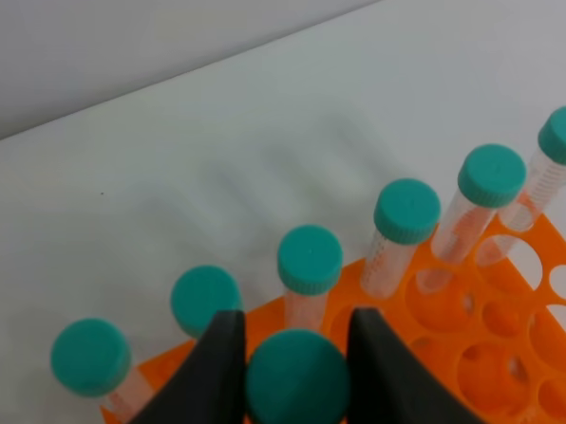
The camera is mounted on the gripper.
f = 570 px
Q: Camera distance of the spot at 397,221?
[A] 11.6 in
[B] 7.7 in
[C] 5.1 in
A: B
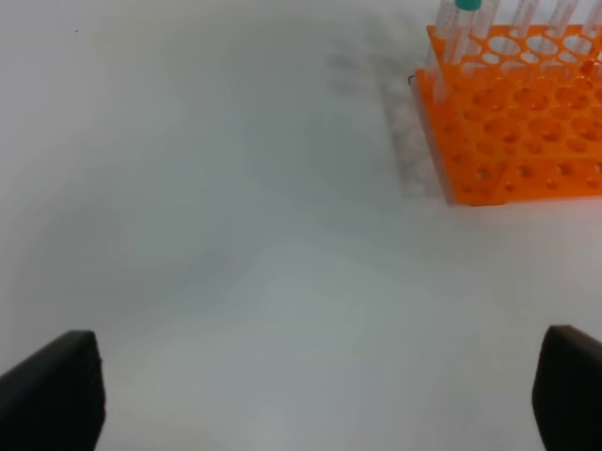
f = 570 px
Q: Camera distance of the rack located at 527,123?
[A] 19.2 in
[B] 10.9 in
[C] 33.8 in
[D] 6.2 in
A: A
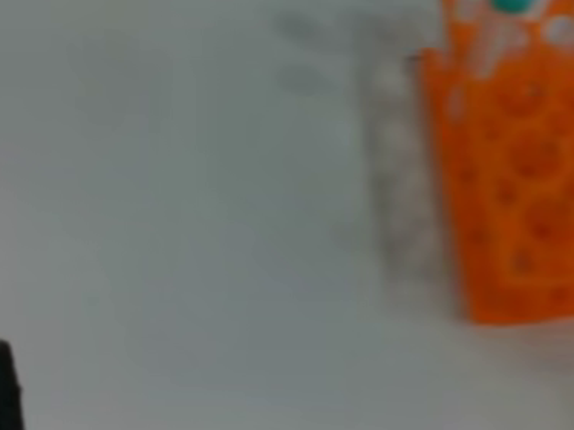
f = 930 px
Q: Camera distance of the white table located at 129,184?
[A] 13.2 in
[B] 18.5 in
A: B
